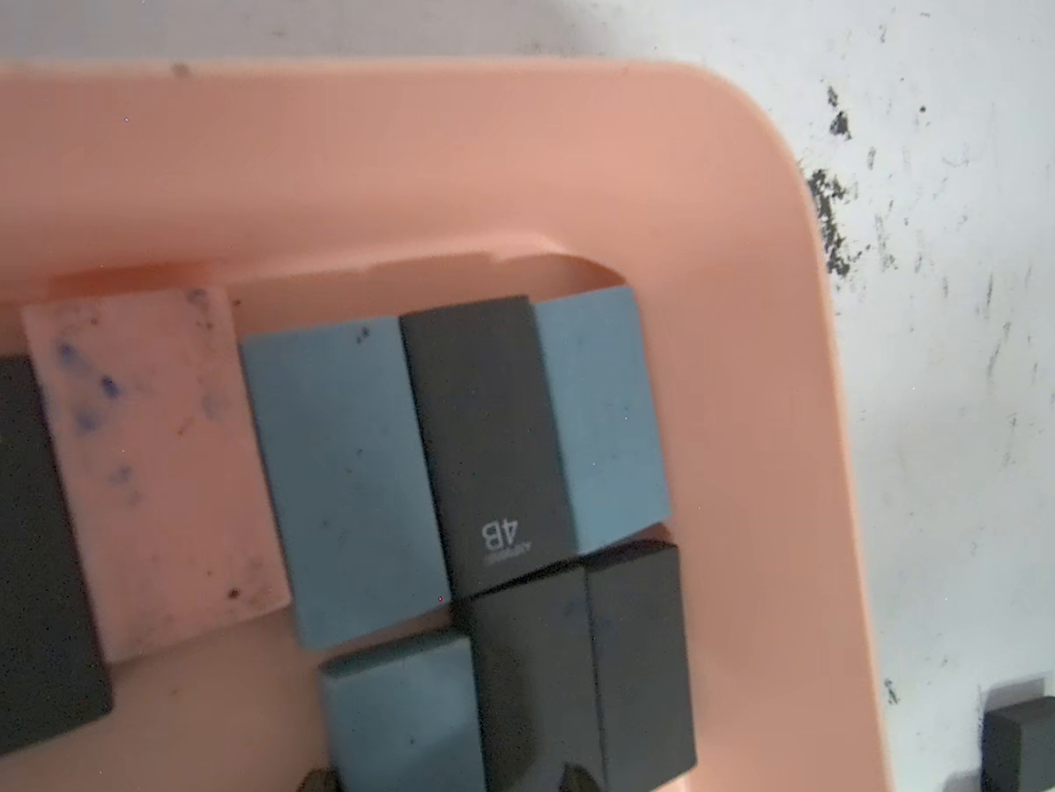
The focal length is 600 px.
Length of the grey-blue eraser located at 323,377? 1.7 inches.
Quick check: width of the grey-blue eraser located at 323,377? 0.9 inches.
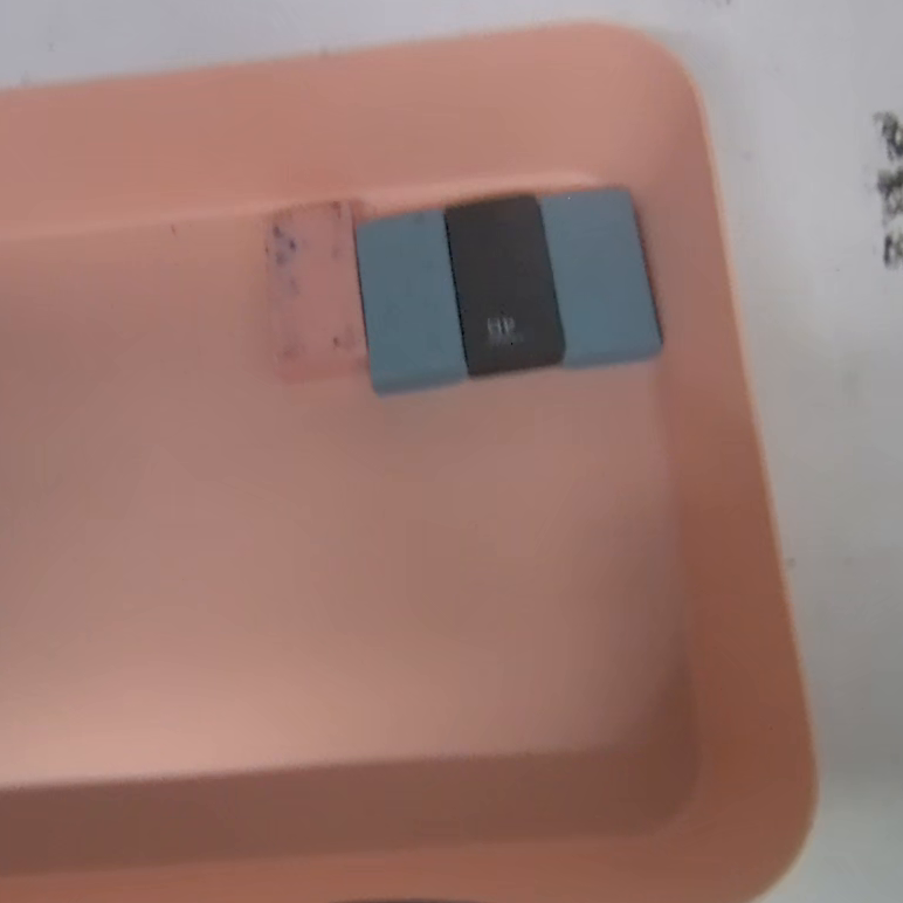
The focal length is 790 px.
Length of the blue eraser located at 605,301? 1.8 inches.
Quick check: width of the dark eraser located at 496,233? 1.0 inches.
